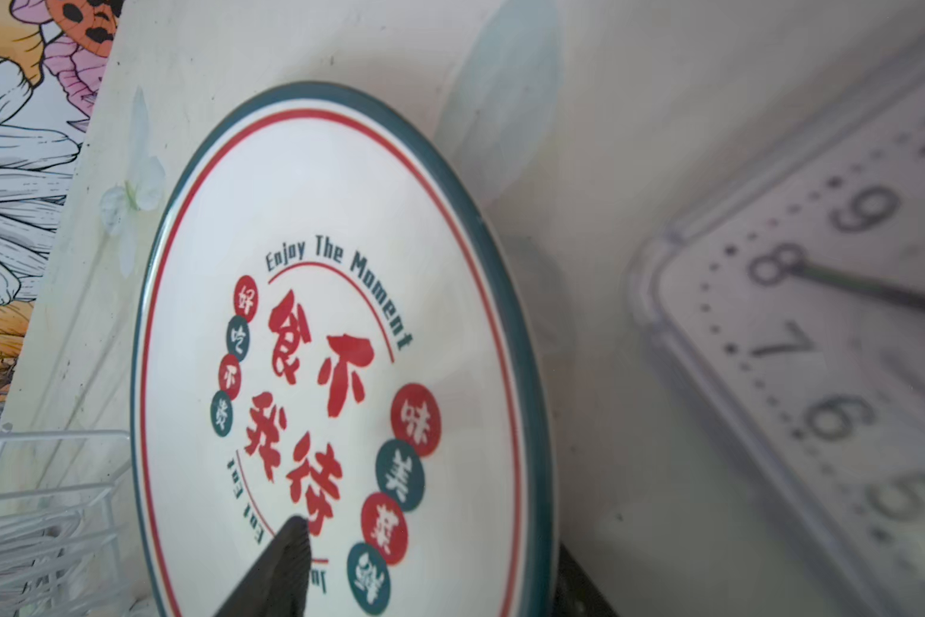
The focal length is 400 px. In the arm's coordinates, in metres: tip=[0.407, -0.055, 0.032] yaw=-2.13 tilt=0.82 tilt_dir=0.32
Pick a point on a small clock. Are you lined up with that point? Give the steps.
Small clock: at (813, 297)
Where the gripper would land if lowered vertically: (432, 521)
Offset right in the image ≈ 0.068 m
Offset up in the image ≈ 0.051 m
Image right, in the arm's axes = (cos(yaw), sin(yaw)) = (cos(-2.13), sin(-2.13)) = (-0.531, -0.848)
Image up, in the arm's axes = (-sin(yaw), cos(yaw)) = (0.848, -0.531)
Move = offset right * image right + offset up * image up = 0.068 * (-0.531, -0.848) + 0.051 * (0.848, -0.531) = (0.007, -0.085) m
Target = tip + move = (0.407, -0.055) + (0.007, -0.085) = (0.414, -0.140) m
Length of the move = sqrt(0.007^2 + (-0.085)^2) = 0.085 m
Lined up (within 0.02 m)? 0.085 >= 0.02, so no
